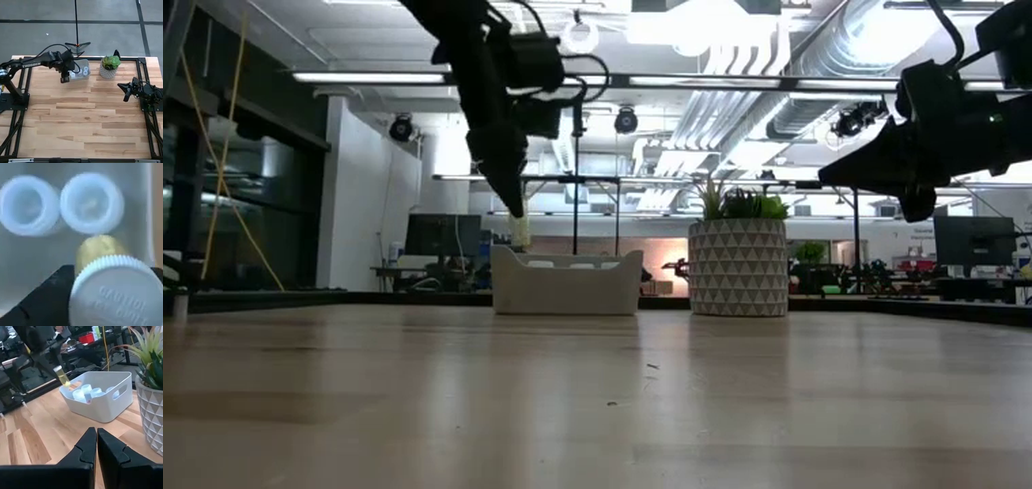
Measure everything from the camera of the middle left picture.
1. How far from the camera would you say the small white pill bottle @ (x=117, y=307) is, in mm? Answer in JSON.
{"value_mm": 79}
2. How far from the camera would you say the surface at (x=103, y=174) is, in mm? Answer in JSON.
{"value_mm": 229}
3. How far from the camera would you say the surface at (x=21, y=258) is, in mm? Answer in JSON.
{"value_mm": 240}
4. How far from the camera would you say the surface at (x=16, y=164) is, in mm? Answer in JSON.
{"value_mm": 239}
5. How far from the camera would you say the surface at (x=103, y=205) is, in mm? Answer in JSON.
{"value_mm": 179}
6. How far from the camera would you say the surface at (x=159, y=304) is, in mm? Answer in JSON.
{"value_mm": 79}
